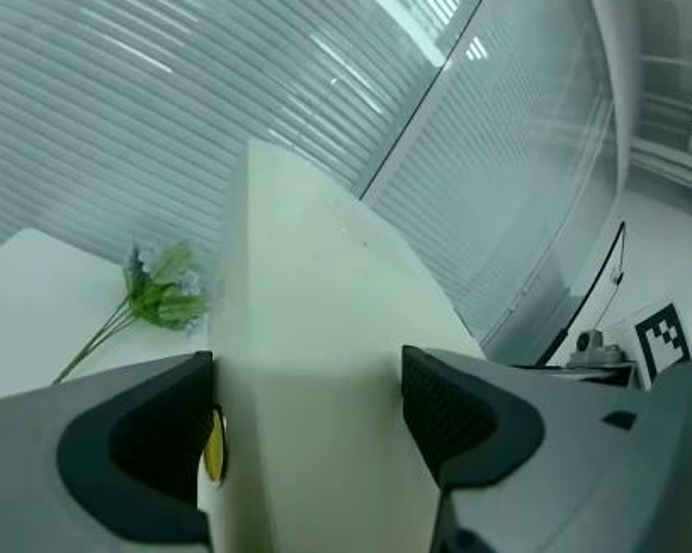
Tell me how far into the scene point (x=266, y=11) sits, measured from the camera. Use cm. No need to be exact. That's 24 cm.
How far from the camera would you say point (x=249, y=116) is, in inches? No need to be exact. Estimated at 13 in.
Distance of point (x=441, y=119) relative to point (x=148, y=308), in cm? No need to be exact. They're about 64 cm apart.
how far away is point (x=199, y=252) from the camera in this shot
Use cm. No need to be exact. Approximately 41 cm.
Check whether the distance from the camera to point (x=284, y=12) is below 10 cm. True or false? false
